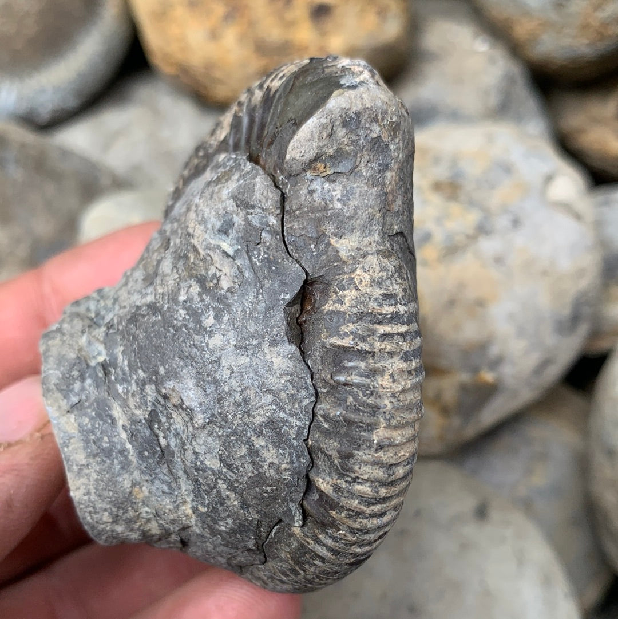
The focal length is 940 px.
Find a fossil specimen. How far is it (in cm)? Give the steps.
Location: (257, 343)
Opposite edges: (193, 555), (345, 60)
Apparent span = √((345 − 193)² + (555 − 60)²) = 518 px
Real span ≈ 7.6 cm
Distance from the camera = focal length × real span / apparent span = 940 × 7.6 / 518 = 13.8 cm
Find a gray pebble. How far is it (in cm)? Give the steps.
Location: (498, 273)
Opposite edges: (488, 427), (506, 125)
Apparent span = √((506 − 488)² + (427 − 125)²) = 303 px
Real span ≈ 6.8 cm
Distance from the camera = focal length × real span / apparent span = 940 × 6.8 / 303 = 21.1 cm
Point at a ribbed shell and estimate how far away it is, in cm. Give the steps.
Location: (342, 306)
Opposite edges: (327, 61), (357, 566)
Apparent span = √((357 − 327)² + (566 − 61)²) = 506 px
Real span ≈ 7.3 cm
Distance from the camera = focal length × real span / apparent span = 940 × 7.3 / 506 = 13.6 cm
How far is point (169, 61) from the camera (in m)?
0.274
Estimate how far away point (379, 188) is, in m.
0.136
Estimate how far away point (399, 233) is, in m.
0.141
